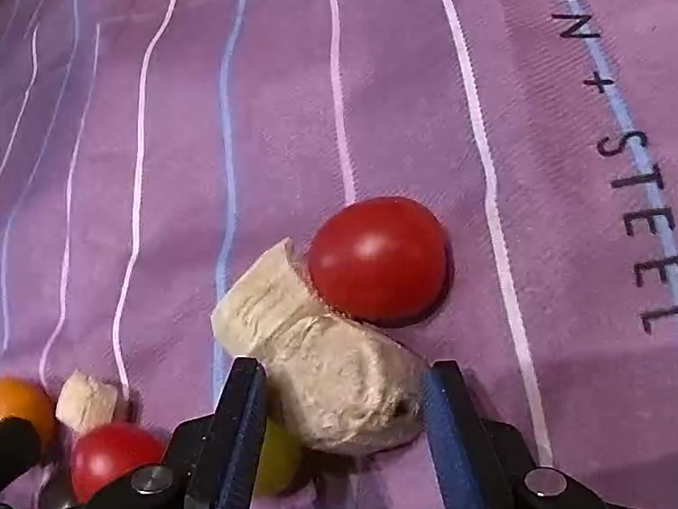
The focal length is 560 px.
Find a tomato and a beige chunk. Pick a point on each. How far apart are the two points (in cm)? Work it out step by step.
Tomato: at (377, 259), depth: about 12.6 cm
Beige chunk: at (351, 391), depth: about 11.4 cm
Difference across the image: about 2.8 cm
Depth difference = 12.6 - 11.4 = 1.2 cm
Distance = sqrt(difference across the image^2 + depth difference^2) = sqrt(2.8^2 + 1.2^2) = 3.0 cm
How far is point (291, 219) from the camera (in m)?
0.171
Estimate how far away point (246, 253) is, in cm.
17.3
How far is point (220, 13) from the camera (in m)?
0.231
